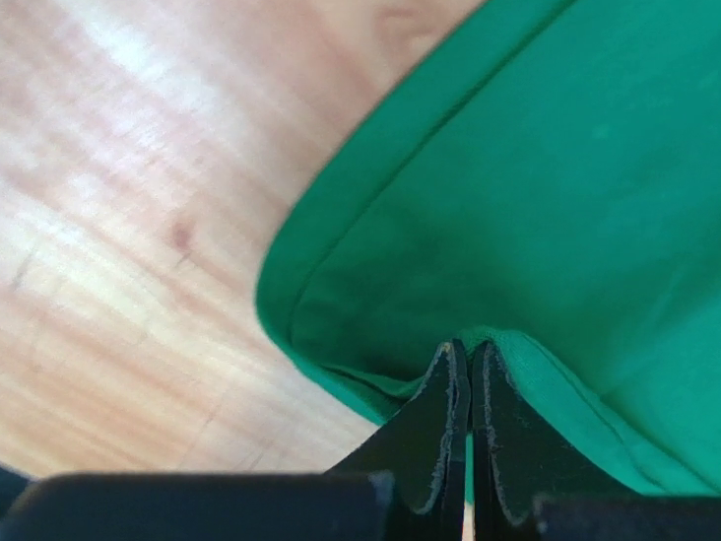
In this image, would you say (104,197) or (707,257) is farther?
(707,257)

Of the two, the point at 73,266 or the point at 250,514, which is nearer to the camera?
the point at 250,514

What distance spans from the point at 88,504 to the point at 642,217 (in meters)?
0.195

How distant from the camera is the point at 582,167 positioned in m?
0.189

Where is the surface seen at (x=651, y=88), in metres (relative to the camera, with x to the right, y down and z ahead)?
(0.088, -0.056, 0.183)

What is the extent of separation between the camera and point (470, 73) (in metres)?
0.178

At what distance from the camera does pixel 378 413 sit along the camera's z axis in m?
0.205

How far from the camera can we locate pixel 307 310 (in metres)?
0.197

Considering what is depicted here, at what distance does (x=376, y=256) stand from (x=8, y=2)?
0.351ft

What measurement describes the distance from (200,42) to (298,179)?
41 millimetres

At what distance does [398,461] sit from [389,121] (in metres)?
0.118

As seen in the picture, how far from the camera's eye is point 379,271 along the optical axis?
0.195 m

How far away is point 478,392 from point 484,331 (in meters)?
0.097

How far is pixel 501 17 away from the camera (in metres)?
0.172

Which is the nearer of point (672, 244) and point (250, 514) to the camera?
point (250, 514)

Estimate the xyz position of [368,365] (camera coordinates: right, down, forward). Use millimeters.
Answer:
(3, 30, 206)

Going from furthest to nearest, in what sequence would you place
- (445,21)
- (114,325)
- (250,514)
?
(114,325) → (445,21) → (250,514)

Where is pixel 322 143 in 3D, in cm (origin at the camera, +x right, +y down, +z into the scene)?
(-1.0, -3.5, 18.0)

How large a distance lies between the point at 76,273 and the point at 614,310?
6.44 inches

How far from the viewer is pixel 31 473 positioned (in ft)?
0.676

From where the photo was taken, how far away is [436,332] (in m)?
0.204

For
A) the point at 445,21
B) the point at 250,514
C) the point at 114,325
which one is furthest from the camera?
the point at 114,325

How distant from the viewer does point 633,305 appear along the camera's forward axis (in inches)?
8.22
